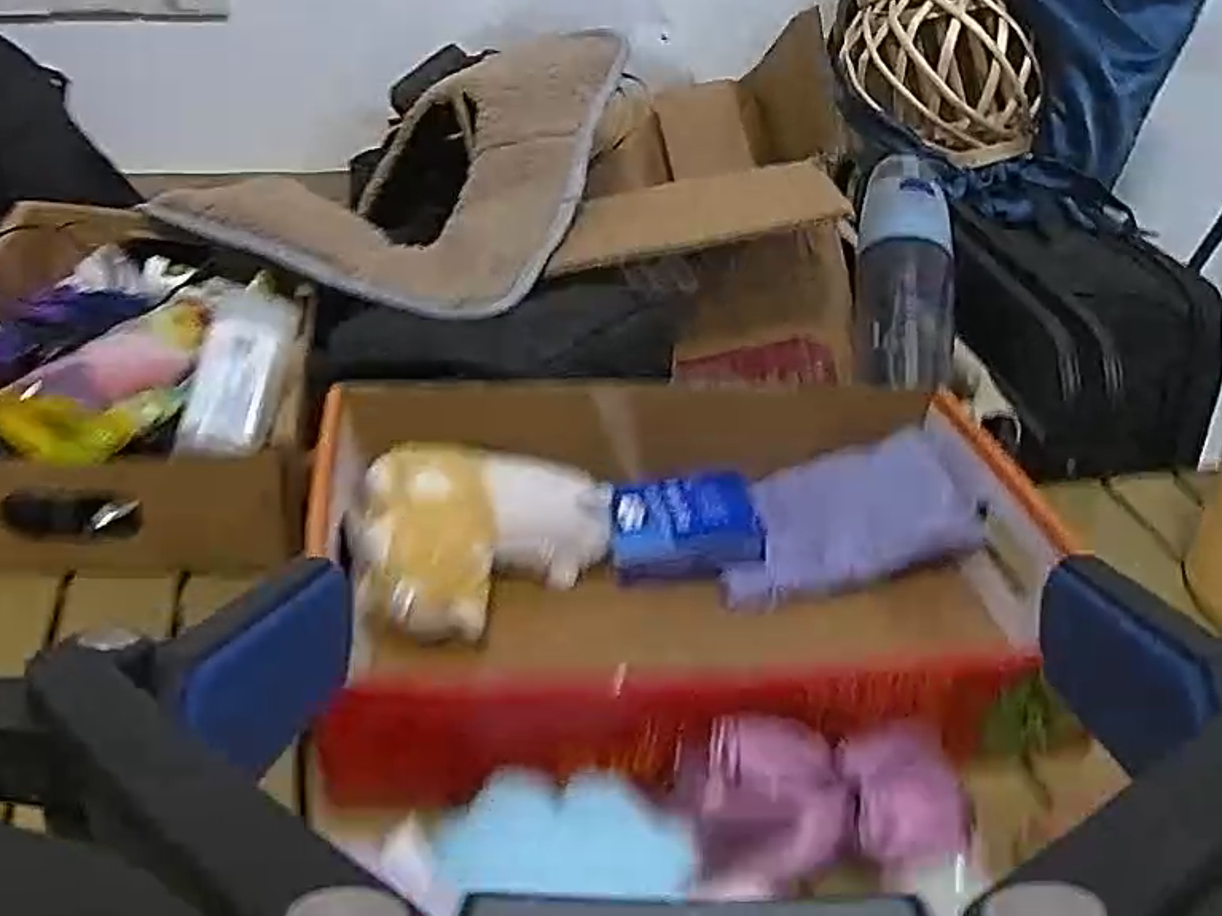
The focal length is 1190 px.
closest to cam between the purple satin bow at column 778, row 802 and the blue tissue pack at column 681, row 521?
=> Looks like the purple satin bow.
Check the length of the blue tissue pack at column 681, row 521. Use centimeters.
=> It measures roughly 7.2 cm.
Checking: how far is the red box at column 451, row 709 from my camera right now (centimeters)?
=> Around 38.8 cm.
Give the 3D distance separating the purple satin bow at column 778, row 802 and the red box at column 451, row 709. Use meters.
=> My estimate is 0.118 m.
